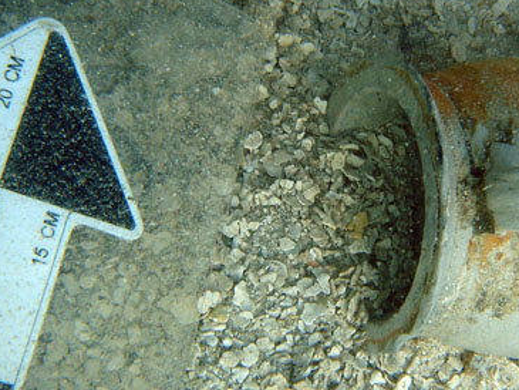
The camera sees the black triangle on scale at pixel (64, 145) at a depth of 9 inches.
